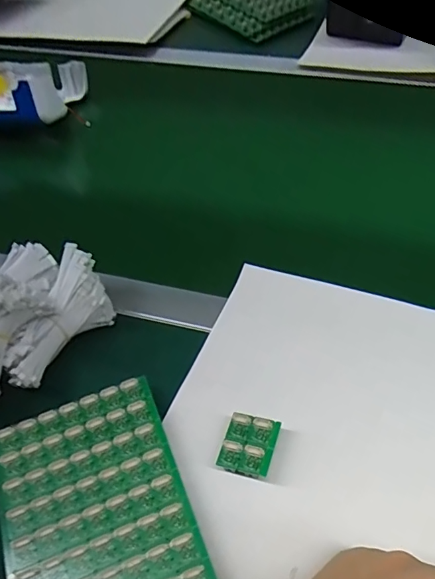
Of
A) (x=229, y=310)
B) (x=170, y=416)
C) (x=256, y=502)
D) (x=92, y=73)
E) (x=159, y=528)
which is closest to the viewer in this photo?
(x=159, y=528)

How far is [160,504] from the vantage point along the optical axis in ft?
0.992

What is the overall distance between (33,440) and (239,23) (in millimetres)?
682

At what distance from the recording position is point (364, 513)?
317mm

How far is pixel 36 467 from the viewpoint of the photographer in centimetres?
33.6

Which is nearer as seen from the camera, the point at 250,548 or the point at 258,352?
the point at 250,548

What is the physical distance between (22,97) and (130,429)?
0.431 meters

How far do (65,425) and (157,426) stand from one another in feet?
0.229

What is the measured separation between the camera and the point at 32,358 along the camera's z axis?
375 millimetres

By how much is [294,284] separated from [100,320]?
172 mm

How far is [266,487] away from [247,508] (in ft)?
0.075

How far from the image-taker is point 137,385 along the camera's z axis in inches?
14.52

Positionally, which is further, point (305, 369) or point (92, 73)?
point (92, 73)

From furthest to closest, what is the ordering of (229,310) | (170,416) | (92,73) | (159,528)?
(92,73)
(229,310)
(170,416)
(159,528)

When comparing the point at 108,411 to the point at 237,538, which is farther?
the point at 108,411

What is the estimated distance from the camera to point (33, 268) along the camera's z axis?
0.431 metres

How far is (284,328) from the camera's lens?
41.3 centimetres

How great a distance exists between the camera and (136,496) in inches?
12.12

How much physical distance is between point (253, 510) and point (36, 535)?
0.478 feet

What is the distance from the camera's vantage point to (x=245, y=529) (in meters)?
0.308

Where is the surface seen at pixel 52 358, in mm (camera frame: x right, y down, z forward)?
(-133, 59, 396)

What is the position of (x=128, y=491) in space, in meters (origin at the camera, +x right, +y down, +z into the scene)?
(-0.060, 0.138, 0.311)

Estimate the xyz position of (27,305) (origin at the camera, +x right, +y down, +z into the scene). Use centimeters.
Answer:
(-13.7, 1.6, 36.5)
